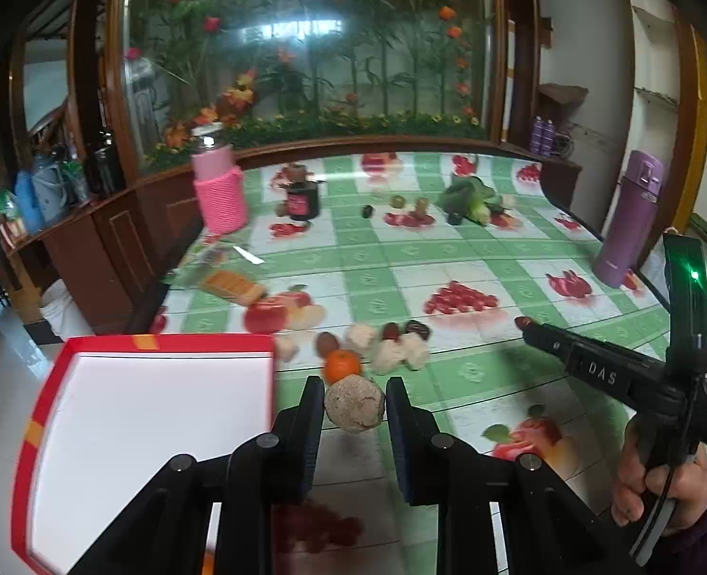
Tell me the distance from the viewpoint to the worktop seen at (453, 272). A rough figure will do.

36 centimeters

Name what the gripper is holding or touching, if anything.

a rough, tan round object

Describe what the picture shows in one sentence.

A black two-fingered gripper works over a table with a green and white fruit-patterned cloth, with a red-rimmed white tray, bottles and small food-like items on it, while a hand holds another black device at the right.

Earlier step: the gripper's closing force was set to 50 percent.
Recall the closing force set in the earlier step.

50 percent

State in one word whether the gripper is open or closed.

Open

